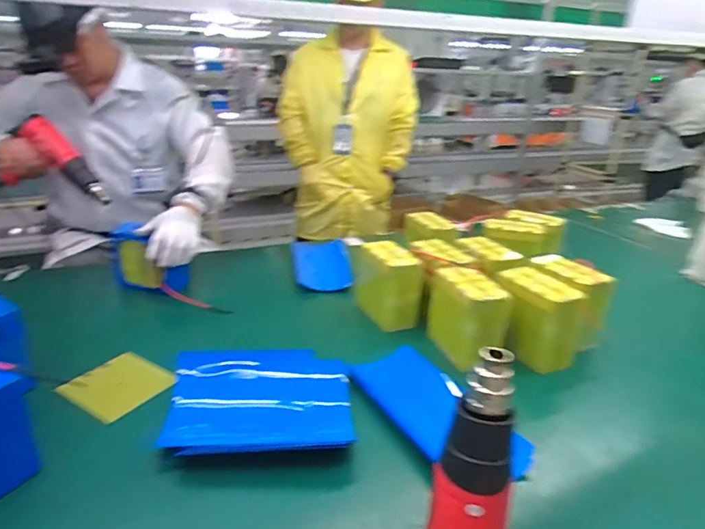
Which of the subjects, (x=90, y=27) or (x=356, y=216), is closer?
(x=90, y=27)

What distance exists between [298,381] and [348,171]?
3.730ft

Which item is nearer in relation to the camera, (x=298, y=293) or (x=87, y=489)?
(x=87, y=489)

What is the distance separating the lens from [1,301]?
0.685 metres

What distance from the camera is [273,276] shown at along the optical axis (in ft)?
3.680

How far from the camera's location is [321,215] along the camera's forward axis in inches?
71.00

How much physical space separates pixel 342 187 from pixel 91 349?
113.1 cm

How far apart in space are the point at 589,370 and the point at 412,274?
0.354 metres

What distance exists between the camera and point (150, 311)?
3.154 ft

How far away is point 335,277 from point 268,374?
0.428m

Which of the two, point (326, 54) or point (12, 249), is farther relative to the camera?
point (12, 249)

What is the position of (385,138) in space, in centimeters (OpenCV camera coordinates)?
(11.8, -45.8, 176.6)

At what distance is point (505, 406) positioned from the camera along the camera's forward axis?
1.383 feet

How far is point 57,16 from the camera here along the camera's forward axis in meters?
0.951

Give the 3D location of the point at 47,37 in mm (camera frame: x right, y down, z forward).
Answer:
(-617, -460, 944)

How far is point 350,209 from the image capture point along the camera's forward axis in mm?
1805

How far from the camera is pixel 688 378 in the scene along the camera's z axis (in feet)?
3.000

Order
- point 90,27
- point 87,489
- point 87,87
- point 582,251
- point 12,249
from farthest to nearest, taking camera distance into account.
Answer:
1. point 12,249
2. point 582,251
3. point 87,87
4. point 90,27
5. point 87,489

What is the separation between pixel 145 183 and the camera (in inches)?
49.15

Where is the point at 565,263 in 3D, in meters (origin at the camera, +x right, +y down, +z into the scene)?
(0.418, -0.002, 0.979)

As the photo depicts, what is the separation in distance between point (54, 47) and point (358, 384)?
3.041ft

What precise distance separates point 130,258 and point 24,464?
0.497 metres

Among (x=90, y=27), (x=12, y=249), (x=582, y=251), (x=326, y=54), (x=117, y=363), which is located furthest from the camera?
(x=12, y=249)
